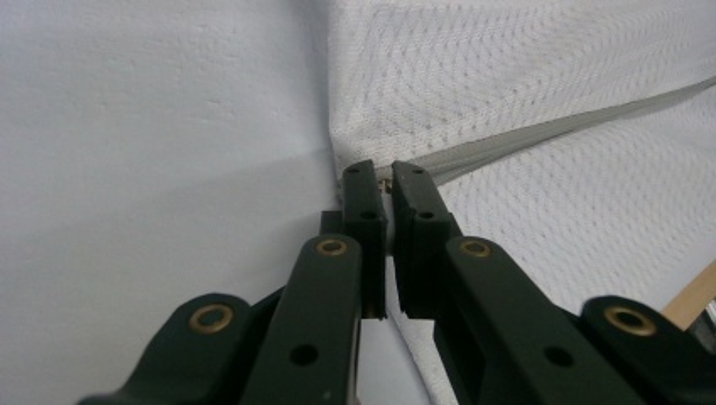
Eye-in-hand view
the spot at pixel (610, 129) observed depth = 21.0 centimetres
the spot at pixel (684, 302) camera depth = 20.5 centimetres
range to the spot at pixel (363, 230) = 8.4 centimetres
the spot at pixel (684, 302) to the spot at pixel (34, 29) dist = 30.6 centimetres
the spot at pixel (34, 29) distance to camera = 9.3 centimetres
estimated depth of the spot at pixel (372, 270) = 8.7 centimetres
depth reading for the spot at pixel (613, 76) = 22.3 centimetres
